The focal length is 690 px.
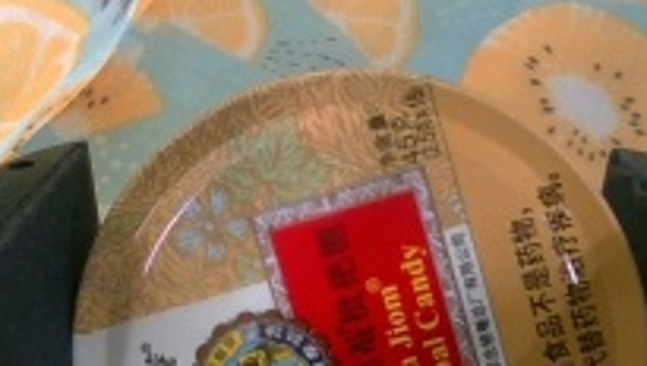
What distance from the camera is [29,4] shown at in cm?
15.0

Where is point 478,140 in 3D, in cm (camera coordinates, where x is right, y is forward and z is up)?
(1.7, 7.7, 0.5)

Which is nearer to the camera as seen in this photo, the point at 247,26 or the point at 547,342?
the point at 547,342

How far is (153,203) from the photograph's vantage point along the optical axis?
0.246ft

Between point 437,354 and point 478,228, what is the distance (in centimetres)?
1.5

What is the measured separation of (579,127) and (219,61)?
7.4cm

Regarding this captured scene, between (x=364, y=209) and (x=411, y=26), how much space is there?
0.08m

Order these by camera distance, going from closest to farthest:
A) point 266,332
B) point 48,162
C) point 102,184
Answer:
point 266,332
point 48,162
point 102,184

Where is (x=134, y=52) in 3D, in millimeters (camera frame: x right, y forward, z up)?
(-40, 145, 27)

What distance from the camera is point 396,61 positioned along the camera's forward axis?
145 mm

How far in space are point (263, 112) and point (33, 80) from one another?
0.09 m

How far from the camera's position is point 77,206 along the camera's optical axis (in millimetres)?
95

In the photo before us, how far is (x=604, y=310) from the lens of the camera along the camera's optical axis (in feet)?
0.25

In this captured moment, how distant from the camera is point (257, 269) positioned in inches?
2.92

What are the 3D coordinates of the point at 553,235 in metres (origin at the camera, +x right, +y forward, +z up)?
(0.025, 0.076, -0.006)

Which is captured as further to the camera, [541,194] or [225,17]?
[225,17]

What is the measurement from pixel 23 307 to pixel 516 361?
56 mm

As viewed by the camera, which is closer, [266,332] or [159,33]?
[266,332]

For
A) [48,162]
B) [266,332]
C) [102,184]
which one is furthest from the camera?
[102,184]

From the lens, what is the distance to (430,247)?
75mm

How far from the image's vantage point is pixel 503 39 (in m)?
0.15

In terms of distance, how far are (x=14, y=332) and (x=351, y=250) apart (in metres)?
0.04

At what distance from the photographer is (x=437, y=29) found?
149mm
